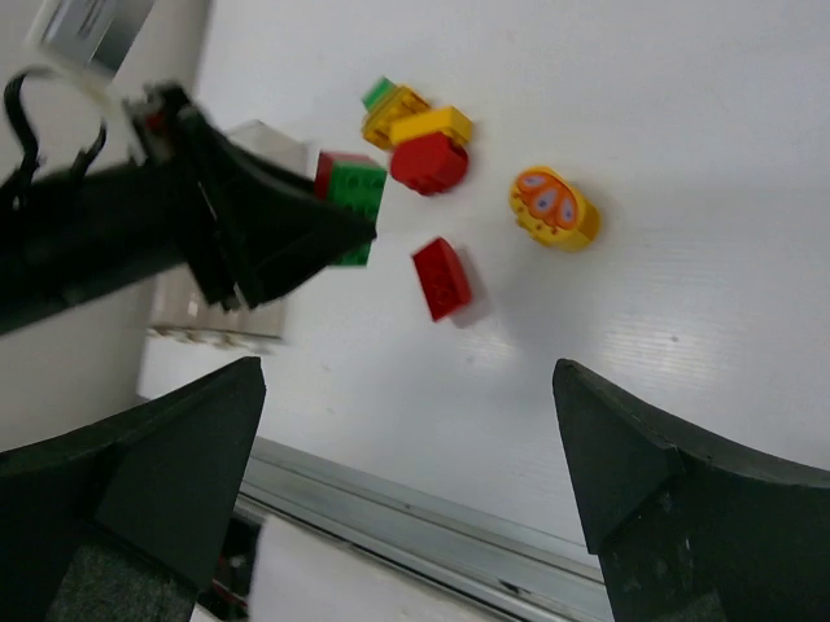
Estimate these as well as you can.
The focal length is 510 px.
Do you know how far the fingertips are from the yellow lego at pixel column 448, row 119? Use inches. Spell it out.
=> Twelve inches
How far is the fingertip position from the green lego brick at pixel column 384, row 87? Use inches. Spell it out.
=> Fifteen inches
